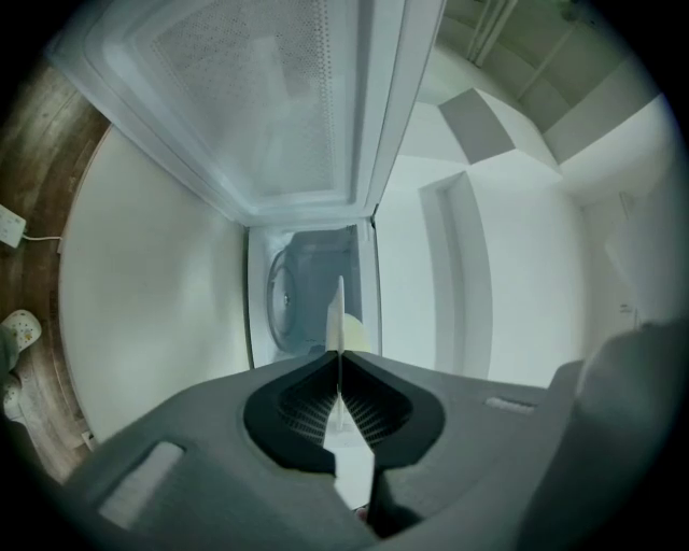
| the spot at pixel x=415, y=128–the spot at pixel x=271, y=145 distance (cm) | 68.9 |
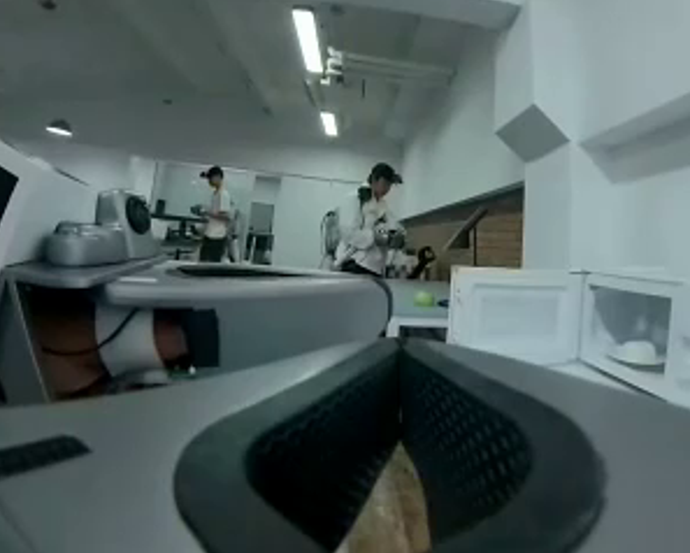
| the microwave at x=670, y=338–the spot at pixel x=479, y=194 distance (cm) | 201.3 |
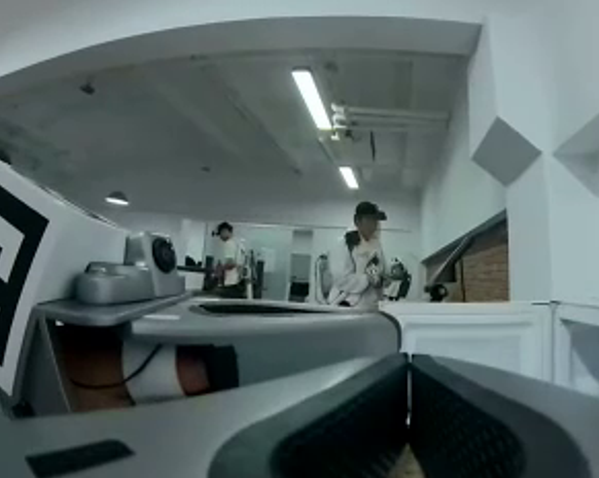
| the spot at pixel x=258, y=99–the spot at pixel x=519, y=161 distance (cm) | 379.3 |
